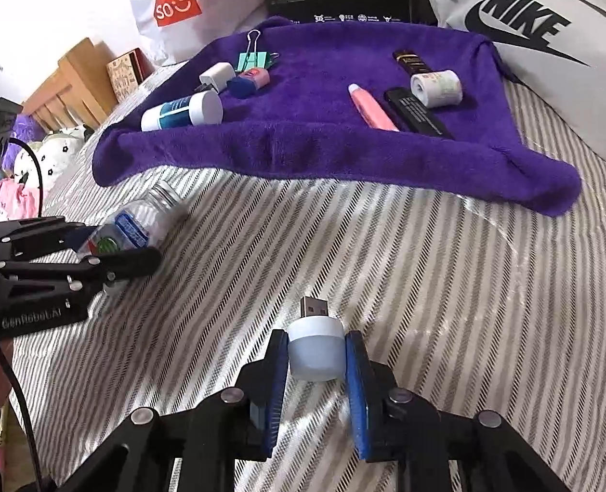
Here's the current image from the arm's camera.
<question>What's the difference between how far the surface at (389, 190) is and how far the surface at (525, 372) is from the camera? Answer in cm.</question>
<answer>7.0 cm</answer>
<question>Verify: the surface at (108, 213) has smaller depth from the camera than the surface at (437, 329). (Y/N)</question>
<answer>N</answer>
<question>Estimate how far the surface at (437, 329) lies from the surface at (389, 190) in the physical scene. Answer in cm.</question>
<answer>8.7 cm</answer>
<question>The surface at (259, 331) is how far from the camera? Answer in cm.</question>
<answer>14.6 cm</answer>
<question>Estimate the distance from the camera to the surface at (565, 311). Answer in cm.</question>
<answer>11.0 cm</answer>
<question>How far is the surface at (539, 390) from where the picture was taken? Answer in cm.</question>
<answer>9.6 cm</answer>
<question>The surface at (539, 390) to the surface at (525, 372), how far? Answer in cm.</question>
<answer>1.3 cm</answer>
